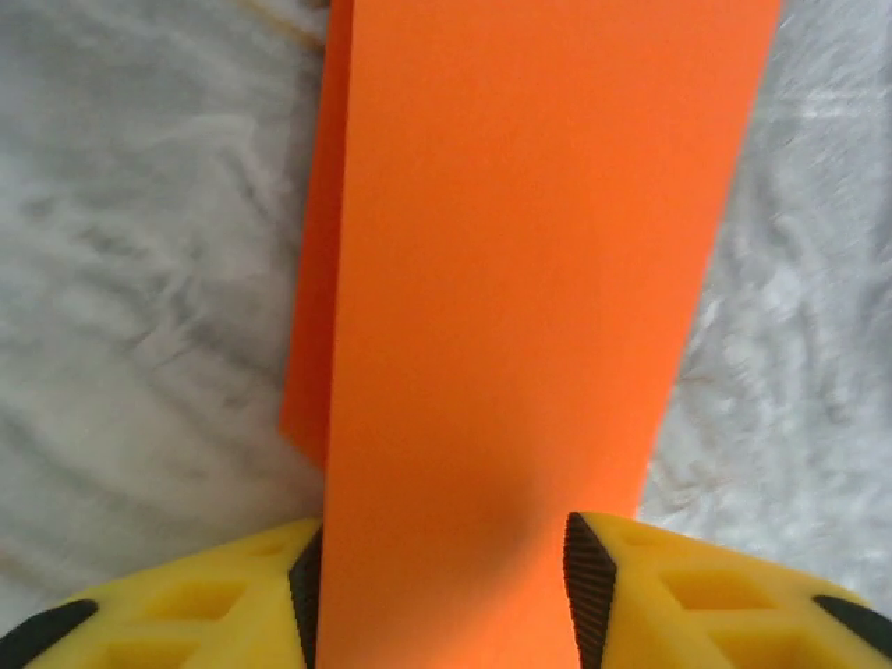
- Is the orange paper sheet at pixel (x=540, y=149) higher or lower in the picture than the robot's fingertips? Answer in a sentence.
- In the picture, the orange paper sheet at pixel (x=540, y=149) appears higher than the robot's fingertips.
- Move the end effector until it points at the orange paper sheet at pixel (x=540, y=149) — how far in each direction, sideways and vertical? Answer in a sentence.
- The planar move that aligns the end effector with the orange paper sheet at pixel (x=540, y=149) is 1.4 centimeters to the right and 6.1 centimeters up.
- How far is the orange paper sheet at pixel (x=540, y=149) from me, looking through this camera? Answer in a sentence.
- Measured from the camera, the orange paper sheet at pixel (x=540, y=149) is 8.8 centimeters away.
